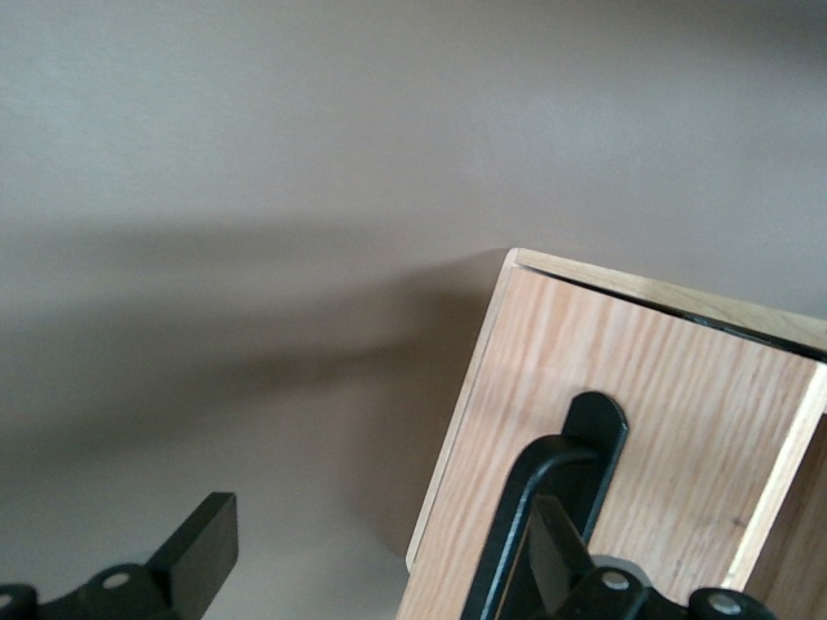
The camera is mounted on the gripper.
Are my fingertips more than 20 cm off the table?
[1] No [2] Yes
2
